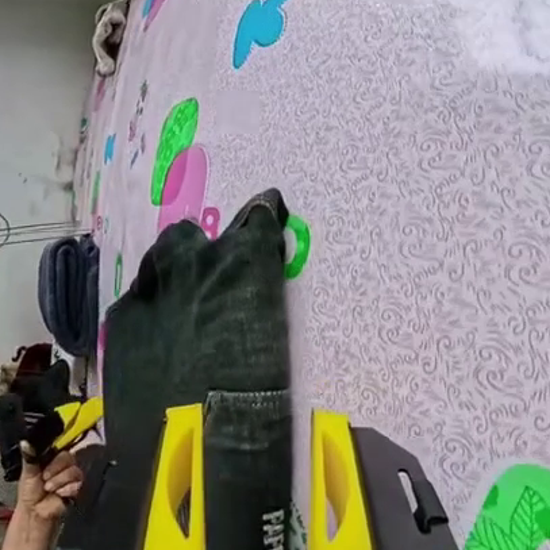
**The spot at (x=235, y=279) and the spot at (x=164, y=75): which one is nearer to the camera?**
The spot at (x=235, y=279).

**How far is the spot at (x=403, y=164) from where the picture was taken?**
Approximately 16.0 cm.

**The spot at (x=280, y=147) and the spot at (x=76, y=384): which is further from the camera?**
The spot at (x=76, y=384).

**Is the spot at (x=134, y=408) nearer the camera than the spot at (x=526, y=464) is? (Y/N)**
N

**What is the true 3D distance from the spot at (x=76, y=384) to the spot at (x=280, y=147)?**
Looks like 99.5 cm.

